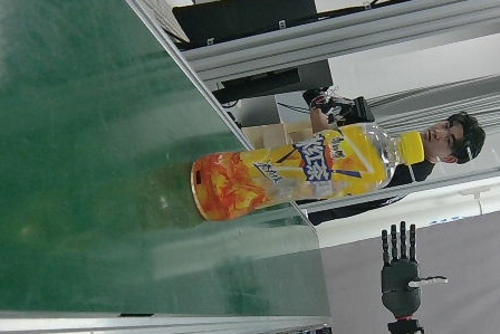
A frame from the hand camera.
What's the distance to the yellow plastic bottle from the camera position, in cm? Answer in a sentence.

The camera is 47.0 centimetres from the yellow plastic bottle.

